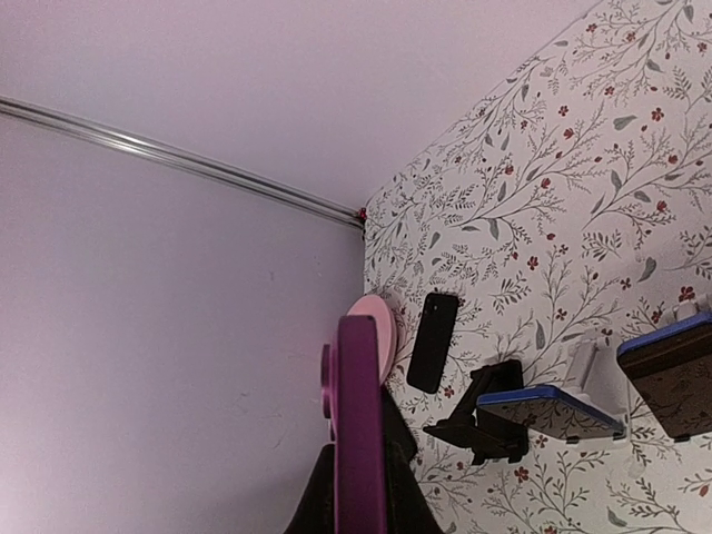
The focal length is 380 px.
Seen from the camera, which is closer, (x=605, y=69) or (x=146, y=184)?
(x=605, y=69)

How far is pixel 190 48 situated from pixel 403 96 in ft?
1.21

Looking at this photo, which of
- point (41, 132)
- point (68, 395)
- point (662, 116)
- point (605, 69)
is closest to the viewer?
point (662, 116)

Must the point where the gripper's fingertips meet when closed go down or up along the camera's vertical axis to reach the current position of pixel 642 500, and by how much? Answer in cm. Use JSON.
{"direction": "down", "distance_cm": 15.9}

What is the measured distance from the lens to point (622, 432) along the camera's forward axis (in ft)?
0.85

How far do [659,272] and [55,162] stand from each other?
97.4 centimetres

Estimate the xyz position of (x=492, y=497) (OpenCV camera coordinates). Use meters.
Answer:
(0.159, 0.275, 0.370)

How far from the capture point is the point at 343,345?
8.5 cm

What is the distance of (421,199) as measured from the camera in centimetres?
68.0

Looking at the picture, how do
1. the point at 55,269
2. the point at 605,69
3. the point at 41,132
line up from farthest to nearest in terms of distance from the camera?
the point at 41,132
the point at 55,269
the point at 605,69

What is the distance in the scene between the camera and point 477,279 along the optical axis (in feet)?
1.66

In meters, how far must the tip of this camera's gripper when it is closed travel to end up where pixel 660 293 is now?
0.34

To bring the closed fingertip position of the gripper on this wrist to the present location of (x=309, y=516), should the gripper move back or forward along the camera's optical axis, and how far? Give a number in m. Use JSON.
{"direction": "back", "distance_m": 0.033}

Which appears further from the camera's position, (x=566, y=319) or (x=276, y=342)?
(x=276, y=342)

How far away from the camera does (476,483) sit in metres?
0.40

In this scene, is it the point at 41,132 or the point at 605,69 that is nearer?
the point at 605,69

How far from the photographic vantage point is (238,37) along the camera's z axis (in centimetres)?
50.1

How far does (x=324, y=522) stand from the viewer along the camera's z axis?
5.9 cm

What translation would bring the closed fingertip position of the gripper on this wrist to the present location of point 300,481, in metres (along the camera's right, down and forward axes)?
(-0.107, 0.354, 0.534)

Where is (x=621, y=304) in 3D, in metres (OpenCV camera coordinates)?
(0.262, 0.039, 0.312)

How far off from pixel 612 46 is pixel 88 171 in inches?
36.25

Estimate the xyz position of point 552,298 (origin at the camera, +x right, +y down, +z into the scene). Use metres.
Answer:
(0.221, 0.039, 0.390)

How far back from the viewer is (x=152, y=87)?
575 mm

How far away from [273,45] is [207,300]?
46.6 cm

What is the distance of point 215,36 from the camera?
0.50m

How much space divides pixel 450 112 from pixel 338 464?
2.164ft

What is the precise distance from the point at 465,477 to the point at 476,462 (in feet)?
0.16
